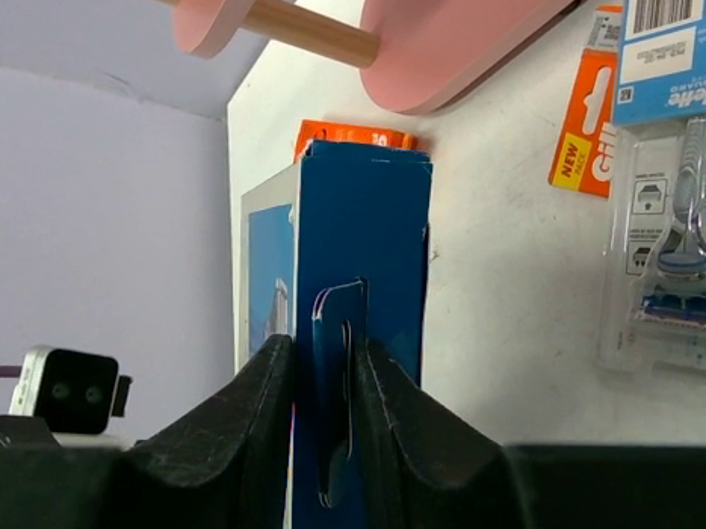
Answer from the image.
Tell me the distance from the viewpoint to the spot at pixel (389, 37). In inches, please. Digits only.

19.0

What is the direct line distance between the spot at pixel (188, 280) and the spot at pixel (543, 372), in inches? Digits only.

22.7

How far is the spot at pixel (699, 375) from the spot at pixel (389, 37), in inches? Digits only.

13.6

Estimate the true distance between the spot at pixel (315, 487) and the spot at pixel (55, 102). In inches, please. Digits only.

32.3

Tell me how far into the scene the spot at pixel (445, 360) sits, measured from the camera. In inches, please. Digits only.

16.6

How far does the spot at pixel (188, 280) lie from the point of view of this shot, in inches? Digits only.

32.0

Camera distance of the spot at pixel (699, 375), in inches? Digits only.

9.9

